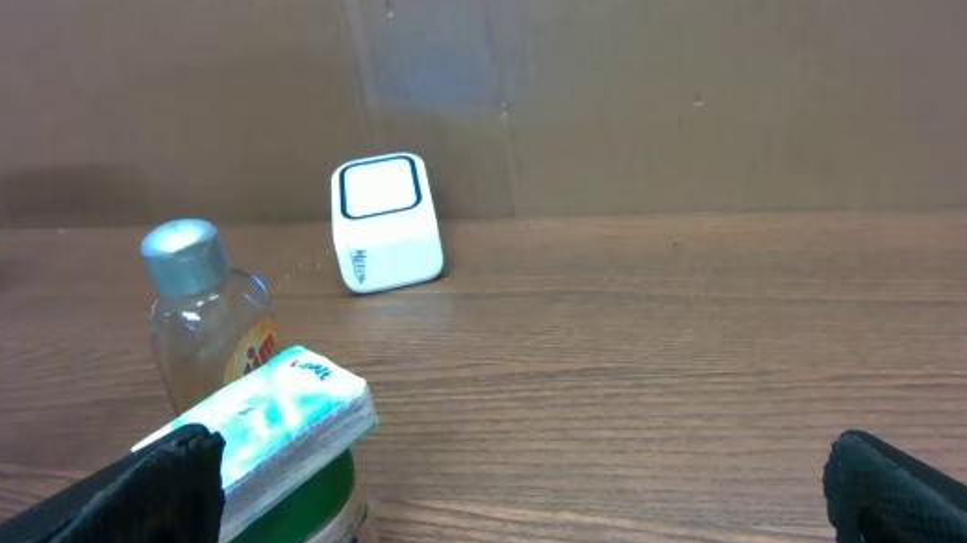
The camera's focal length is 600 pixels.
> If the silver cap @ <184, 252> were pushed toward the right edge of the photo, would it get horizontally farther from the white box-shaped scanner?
No
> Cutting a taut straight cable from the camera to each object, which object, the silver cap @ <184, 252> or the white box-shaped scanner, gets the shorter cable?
The silver cap
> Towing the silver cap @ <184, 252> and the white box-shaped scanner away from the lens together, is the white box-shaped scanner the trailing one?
No
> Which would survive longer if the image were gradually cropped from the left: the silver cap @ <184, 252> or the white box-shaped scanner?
The white box-shaped scanner
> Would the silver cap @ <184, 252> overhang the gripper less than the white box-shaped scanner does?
Yes
